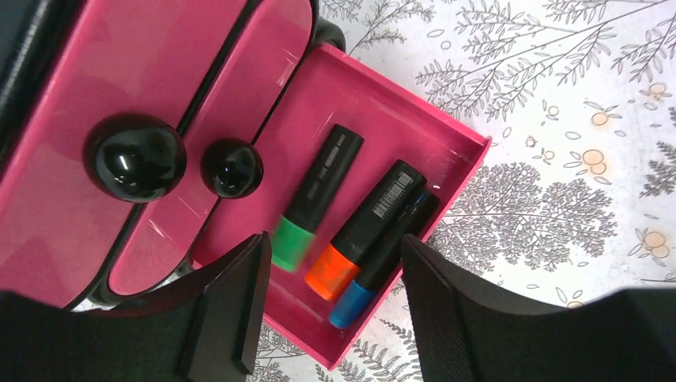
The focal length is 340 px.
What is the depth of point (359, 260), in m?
0.225
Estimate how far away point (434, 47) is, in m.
0.237
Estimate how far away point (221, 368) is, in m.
0.089
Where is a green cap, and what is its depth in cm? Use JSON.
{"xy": [292, 239], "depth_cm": 23.9}
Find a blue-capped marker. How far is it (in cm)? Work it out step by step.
Position in the image: (381, 262)
Edges: (336, 327), (428, 192)
Apparent span = sqrt((428 - 336)**2 + (327 - 192)**2) = 163 px
Actual span ~ 10.4 cm
Depth = focal length * actual span / apparent span = 340 * 10.4 / 163 = 21.7 cm
